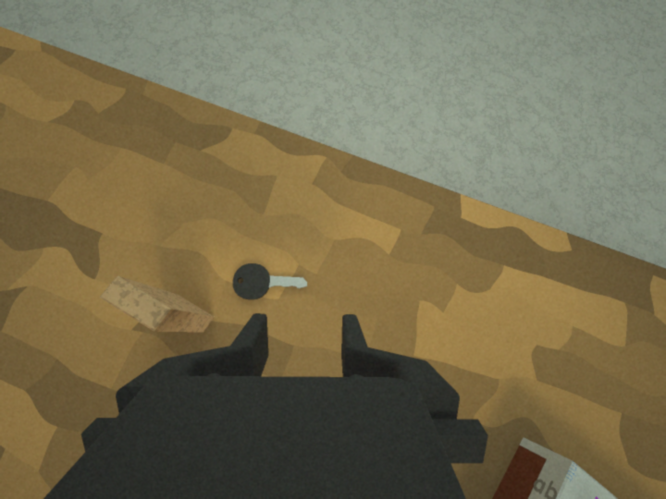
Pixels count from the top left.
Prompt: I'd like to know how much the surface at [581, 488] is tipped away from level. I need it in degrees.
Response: 0

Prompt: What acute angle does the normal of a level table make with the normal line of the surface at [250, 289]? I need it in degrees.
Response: 0

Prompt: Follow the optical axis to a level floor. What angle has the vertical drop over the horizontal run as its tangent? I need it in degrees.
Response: 73

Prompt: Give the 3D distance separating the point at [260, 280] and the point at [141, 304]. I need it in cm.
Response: 7.3

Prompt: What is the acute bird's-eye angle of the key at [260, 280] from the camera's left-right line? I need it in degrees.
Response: 7

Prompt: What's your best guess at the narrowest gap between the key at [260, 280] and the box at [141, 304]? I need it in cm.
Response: 1.9

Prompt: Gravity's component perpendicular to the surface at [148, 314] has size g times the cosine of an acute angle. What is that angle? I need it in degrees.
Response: 0

